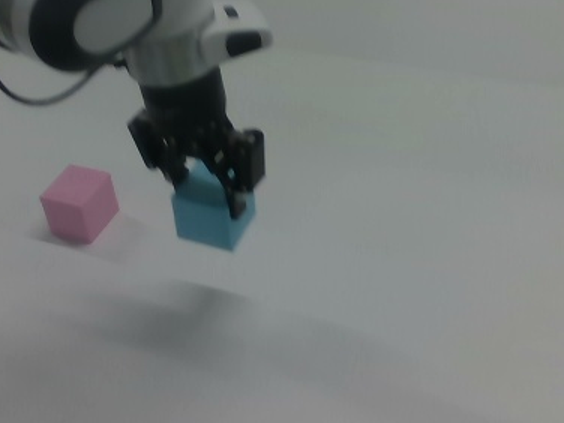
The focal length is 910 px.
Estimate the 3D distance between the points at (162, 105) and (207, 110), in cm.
4.0
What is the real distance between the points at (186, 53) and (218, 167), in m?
0.133
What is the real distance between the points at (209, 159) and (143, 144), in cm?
8.1
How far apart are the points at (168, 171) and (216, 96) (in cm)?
11.9
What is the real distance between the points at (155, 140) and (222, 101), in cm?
10.6
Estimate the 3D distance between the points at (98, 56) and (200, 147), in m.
0.177
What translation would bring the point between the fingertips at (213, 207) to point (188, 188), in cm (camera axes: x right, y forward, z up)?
-2.6, 0.9, 1.8
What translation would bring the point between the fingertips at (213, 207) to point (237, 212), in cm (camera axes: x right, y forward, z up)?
2.3, -3.1, 0.0
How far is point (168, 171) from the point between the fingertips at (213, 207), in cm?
6.0
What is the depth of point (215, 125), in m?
0.817
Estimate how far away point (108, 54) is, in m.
0.699
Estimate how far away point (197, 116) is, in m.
0.801
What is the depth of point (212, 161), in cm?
83.7
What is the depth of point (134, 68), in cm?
77.7
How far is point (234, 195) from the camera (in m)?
0.865
